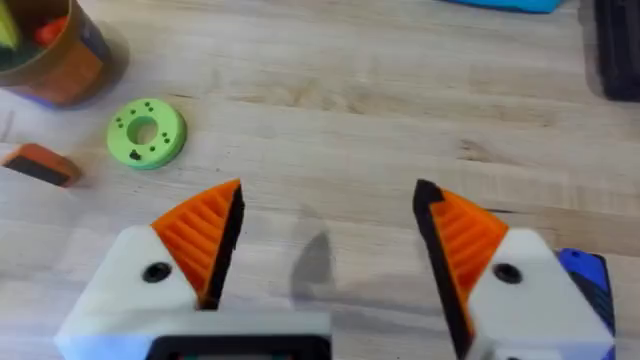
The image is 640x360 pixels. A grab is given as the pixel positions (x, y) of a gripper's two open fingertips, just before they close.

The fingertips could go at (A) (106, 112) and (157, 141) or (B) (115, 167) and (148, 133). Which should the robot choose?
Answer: B

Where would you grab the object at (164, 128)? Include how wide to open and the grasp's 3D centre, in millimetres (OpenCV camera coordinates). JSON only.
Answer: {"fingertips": [[116, 168], [147, 136]], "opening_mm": 52, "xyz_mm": [-233, -27, 443]}

